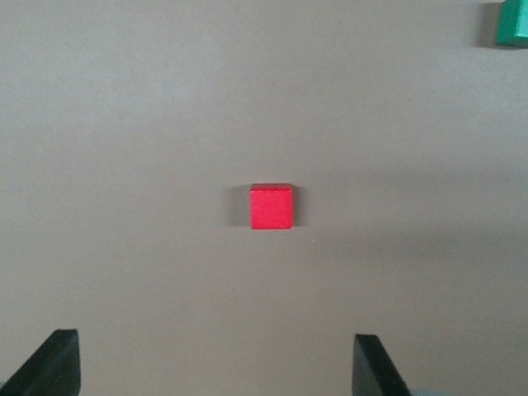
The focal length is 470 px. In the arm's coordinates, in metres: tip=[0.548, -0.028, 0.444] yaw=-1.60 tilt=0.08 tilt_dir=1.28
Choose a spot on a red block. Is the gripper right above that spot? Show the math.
Red block: at (270, 198)
Going straight down, the gripper lands at: (262, 215)
Offset right in the image ~ 0.009 m
Offset up in the image ~ 0.020 m
Image right, in the arm's axes = (cos(yaw), sin(yaw)) = (cos(-1.60), sin(-1.60)) = (-0.029, -1.000)
Image up, in the arm's axes = (-sin(yaw), cos(yaw)) = (1.000, -0.029)
Move = offset right * image right + offset up * image up = 0.009 * (-0.029, -1.000) + 0.020 * (1.000, -0.029) = (0.020, -0.010) m
Goal = tip + move = (0.548, -0.028) + (0.020, -0.010) = (0.568, -0.038) m
Distance to move = sqrt(0.020**2 + (-0.010)**2) = 0.022 m
Lined up (within 0.02 m)? 0.022 >= 0.02, so no
